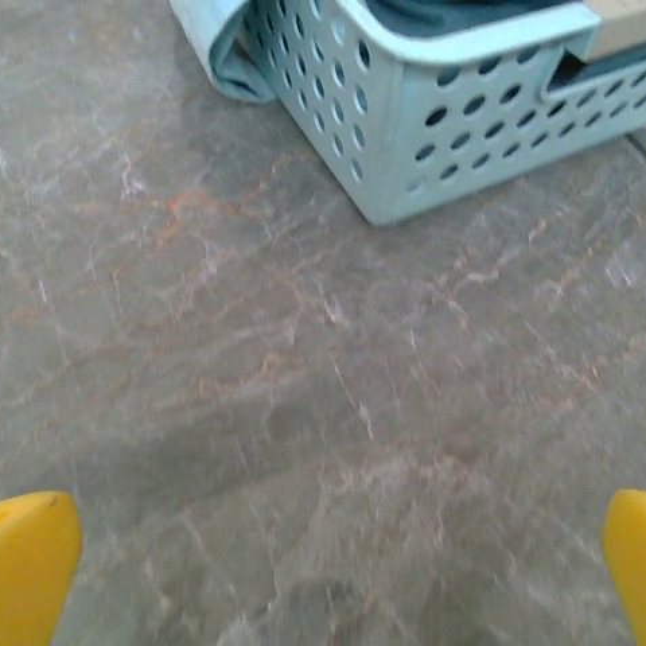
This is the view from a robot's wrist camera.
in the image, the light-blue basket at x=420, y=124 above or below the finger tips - Above
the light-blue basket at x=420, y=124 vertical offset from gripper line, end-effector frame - Up by 55 millimetres
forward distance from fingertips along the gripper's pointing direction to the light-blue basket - 106 millimetres
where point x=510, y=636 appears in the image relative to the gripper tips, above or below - Below
